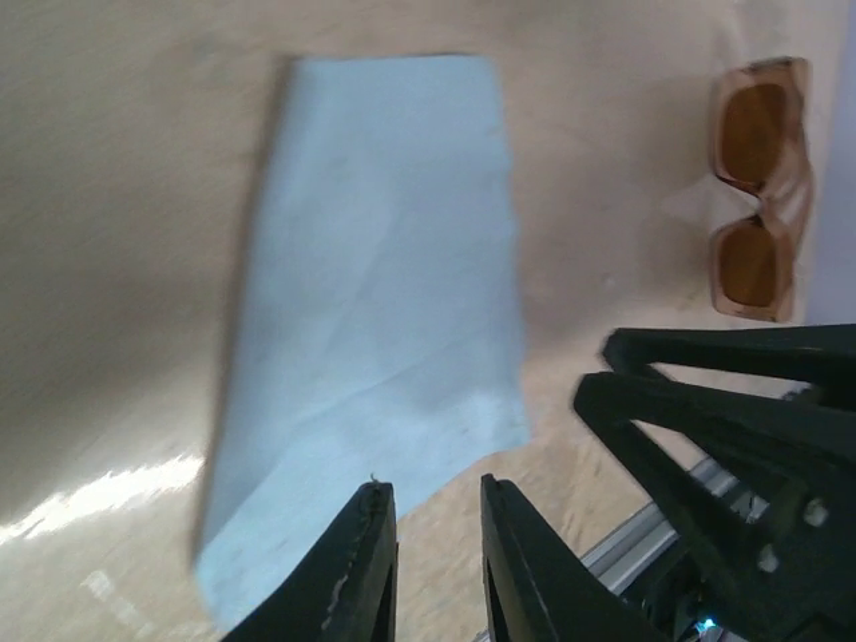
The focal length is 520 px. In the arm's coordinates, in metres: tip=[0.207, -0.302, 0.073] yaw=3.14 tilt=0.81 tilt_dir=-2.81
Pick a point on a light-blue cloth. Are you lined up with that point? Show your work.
Light-blue cloth: at (379, 351)
Going straight down, the gripper lands at: (277, 420)
Error right in the picture ≈ 0.034 m
Error up in the picture ≈ 0.013 m
Picture right, in the arm's axes = (cos(yaw), sin(yaw)) = (cos(3.14), sin(3.14)) = (-1.000, 0.002)
Picture up, in the arm's axes = (-sin(yaw), cos(yaw)) = (-0.002, -1.000)
Move = error right × picture right + error up × picture up = 0.034 × (-1.000, 0.002) + 0.013 × (-0.002, -1.000) = (-0.034, -0.013) m
Goal = tip + move = (0.207, -0.302) + (-0.034, -0.013) = (0.173, -0.315) m
Distance to move = √((-0.034)² + (-0.013)²) = 0.036 m
Lined up (within 0.02 m)? 0.036 ≥ 0.02, so no
